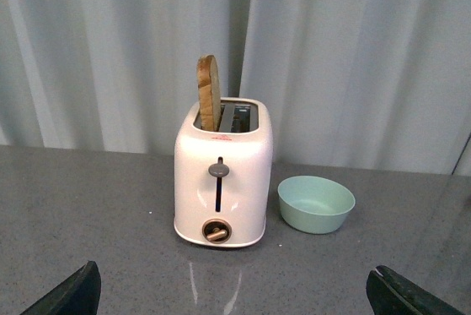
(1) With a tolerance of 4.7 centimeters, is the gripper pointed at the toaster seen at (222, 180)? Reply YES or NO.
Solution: NO
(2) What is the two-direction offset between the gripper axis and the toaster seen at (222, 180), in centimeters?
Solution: right: 1.8 centimeters, down: 10.7 centimeters
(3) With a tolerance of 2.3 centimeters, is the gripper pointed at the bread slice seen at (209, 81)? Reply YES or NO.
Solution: YES
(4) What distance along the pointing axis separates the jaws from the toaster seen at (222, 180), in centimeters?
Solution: 28.7 centimeters
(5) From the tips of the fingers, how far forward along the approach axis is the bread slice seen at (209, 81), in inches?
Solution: 14.7 inches
